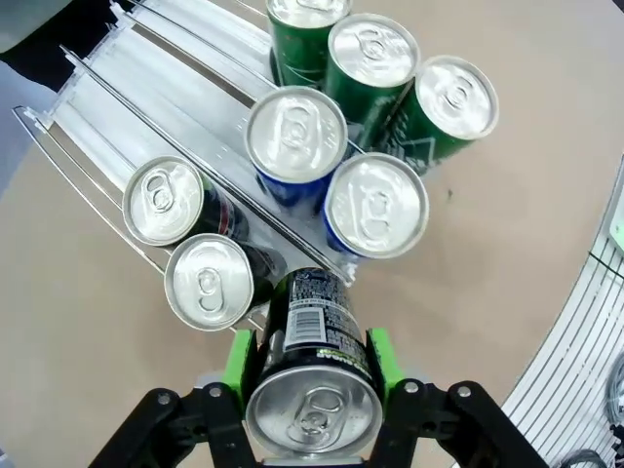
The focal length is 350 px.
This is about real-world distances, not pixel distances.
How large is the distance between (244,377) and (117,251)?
25.4cm

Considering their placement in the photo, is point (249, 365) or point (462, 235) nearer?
point (249, 365)

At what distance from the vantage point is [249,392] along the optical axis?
11.6 cm

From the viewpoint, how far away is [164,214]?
7.30 inches

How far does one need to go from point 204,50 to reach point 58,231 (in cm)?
24.3

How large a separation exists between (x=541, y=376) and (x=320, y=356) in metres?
0.525

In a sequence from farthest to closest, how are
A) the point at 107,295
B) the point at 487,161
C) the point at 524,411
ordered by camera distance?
the point at 524,411 > the point at 487,161 > the point at 107,295

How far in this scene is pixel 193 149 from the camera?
1.006 feet

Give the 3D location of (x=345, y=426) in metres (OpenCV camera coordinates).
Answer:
(0.011, 0.067, 0.111)

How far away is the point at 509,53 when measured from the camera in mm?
334

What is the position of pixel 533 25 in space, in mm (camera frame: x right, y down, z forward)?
(294, -281, 340)

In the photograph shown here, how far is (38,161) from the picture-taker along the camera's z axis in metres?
0.307

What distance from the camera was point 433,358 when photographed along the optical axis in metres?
0.309

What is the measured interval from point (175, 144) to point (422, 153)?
223mm

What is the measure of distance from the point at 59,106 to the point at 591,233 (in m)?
0.634

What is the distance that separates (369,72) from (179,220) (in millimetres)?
132

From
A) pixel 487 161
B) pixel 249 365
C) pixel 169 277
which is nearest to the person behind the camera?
pixel 249 365

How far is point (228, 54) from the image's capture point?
0.313m

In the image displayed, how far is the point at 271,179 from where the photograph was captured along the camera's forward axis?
17.3 centimetres

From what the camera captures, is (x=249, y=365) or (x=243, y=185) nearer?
(x=249, y=365)

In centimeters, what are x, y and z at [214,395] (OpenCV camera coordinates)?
(-3.1, 5.0, 10.0)

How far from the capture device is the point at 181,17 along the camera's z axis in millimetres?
314
